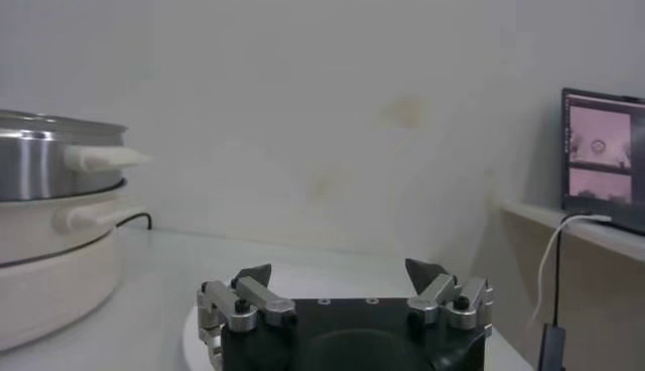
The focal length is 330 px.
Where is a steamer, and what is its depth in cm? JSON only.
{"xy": [50, 218], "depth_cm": 31.3}
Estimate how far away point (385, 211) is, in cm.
74.0
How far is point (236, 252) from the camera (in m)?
0.647
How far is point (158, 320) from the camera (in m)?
0.398
